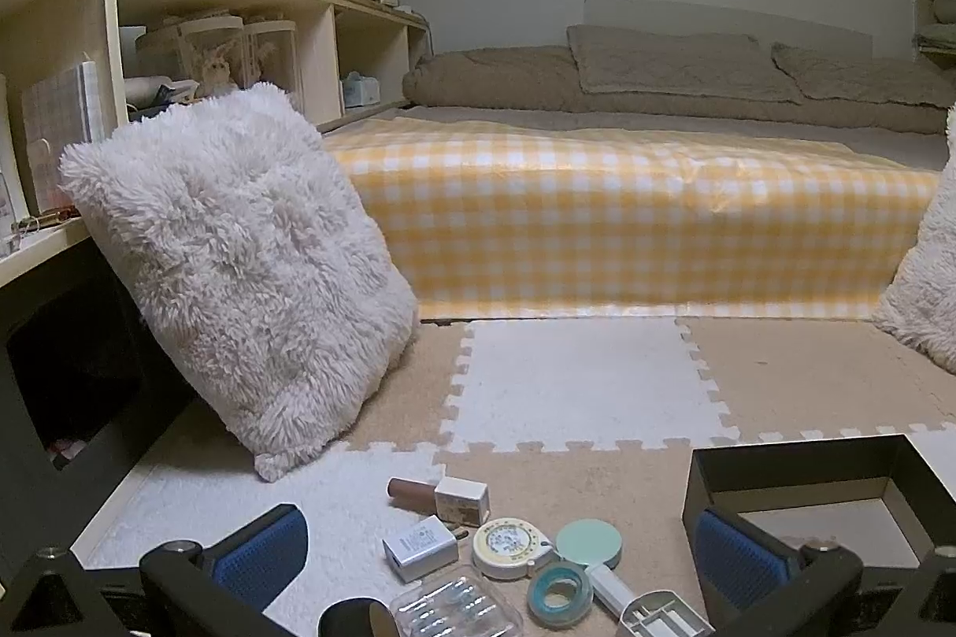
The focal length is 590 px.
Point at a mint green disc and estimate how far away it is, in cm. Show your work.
Location: (587, 542)
Endpoints: (555, 542), (621, 542)
Size in the image = 621 - 555 = 66 px
True size ≈ 4.9 cm
Depth = focal length × true size / size in the image = 590 × 4.9 / 66 = 43.8 cm
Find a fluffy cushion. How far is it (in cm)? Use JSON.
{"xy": [237, 233], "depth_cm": 46.8}
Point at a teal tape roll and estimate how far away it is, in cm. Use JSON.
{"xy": [561, 592], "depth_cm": 39.2}
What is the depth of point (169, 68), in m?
0.672
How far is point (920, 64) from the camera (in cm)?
162.9
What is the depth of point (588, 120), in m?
1.568
